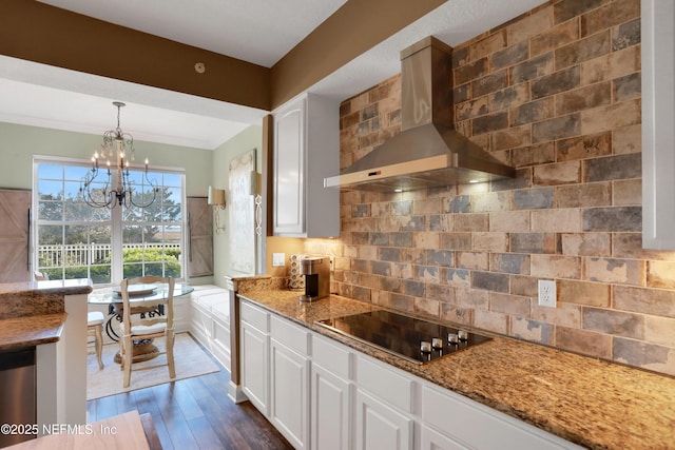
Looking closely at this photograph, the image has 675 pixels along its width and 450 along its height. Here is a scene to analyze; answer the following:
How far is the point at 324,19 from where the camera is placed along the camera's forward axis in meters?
2.43

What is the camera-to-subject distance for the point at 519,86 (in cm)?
174

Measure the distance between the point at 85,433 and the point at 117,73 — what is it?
2.30 meters

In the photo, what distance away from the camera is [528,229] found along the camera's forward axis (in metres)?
1.68

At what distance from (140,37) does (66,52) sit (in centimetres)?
48

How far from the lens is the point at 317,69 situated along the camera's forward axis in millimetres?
2527

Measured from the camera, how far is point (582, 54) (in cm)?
151

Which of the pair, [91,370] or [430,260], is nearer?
[430,260]

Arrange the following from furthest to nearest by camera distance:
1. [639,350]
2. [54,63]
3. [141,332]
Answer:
[141,332] > [54,63] > [639,350]

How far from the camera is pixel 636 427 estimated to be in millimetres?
962

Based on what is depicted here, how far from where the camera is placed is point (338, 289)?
2918mm

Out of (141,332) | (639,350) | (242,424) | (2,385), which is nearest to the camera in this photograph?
(639,350)

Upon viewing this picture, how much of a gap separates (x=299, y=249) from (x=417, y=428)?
6.78 ft

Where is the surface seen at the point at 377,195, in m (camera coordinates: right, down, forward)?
(0.29, -0.21, 2.57)

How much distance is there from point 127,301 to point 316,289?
5.97 ft

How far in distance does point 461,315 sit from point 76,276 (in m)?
4.89

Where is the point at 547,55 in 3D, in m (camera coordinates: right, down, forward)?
(0.97, -0.78, 1.63)

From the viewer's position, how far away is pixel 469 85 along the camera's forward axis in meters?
1.96

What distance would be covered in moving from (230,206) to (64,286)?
2.97 m

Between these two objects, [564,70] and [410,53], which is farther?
[410,53]

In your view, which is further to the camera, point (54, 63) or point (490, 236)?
point (54, 63)

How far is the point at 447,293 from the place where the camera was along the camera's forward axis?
2047 millimetres

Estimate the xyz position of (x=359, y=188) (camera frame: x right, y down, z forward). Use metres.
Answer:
(0.13, -0.23, 2.21)
